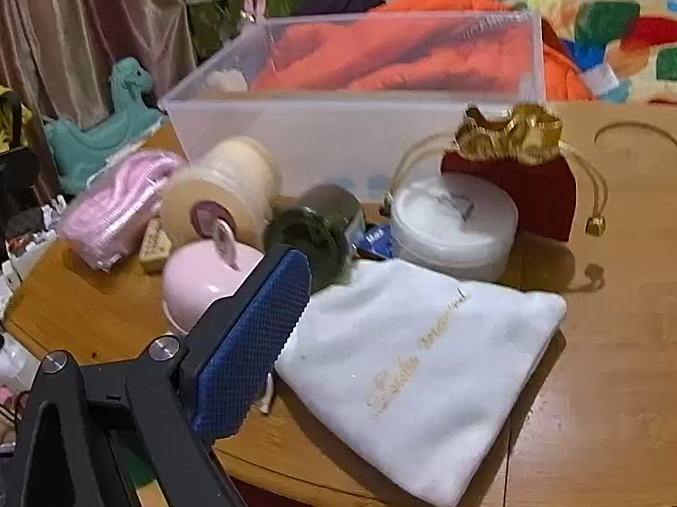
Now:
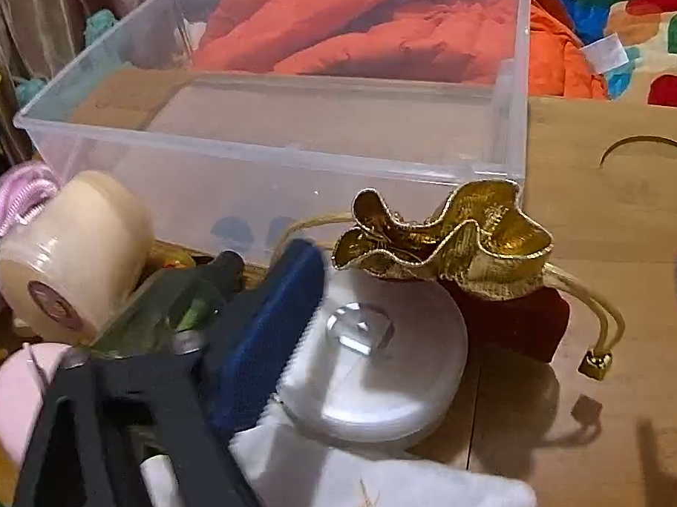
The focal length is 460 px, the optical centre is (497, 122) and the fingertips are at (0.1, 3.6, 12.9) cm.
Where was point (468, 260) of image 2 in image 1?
[522, 140]
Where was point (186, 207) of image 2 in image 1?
[301, 168]
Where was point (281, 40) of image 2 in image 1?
[345, 69]
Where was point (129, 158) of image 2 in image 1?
[258, 124]
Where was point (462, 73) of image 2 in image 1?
[492, 87]
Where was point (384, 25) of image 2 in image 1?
[426, 58]
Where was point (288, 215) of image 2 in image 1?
[381, 171]
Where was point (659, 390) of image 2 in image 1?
[641, 262]
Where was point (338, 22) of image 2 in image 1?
[389, 56]
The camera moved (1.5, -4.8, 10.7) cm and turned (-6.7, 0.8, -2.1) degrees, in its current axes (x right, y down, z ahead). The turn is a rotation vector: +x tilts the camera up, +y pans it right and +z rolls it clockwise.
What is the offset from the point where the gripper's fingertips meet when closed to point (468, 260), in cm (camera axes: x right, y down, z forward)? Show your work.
Match in image 1: (522, 140)
Lens distortion: small
Corrected for the turn = (522, 140) rotated by (6.7, -0.8, 2.1) degrees = (516, 87)
Disparity in y = 87 - 260 = -173 px
Pixels from centre = 87 - 122 = -35 px
Depth = (focal length * move down - pixels from centre * move ahead) / disparity = (460 * (-4.8) - (-35) * 10.7) / (-173) = (-2208 - (-374.5)) / (-173) = -1833.5 / (-173) = 10.6 cm
Right of the camera = (x - centre x) * depth / focal length = (468 - 497) * 10.6 / 460 = -0.7 cm
Down from the camera = (y - centre y) * depth / focal length = (260 - 122) * 10.6 / 460 = 3.2 cm
From the fingertips = (right, down, depth) - fingertips = (-0.7, 3.2, 10.6) - (0.1, 3.6, 12.9) = (-0.8, -0.4, -2.3) cm
Between the fingers? yes
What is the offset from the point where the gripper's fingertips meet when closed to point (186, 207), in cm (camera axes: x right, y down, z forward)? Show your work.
Match in image 1: (301, 168)
Lens distortion: too large to triangulate
Depth ~ 15.4 cm
Right of the camera ~ -12.7 cm
Down from the camera ~ 3.5 cm
From the fingertips = (right, down, depth) - fingertips = (-12.7, 3.5, 15.4) - (0.1, 3.6, 12.9) = (-12.8, -0.1, 2.5) cm
Between the fingers? no
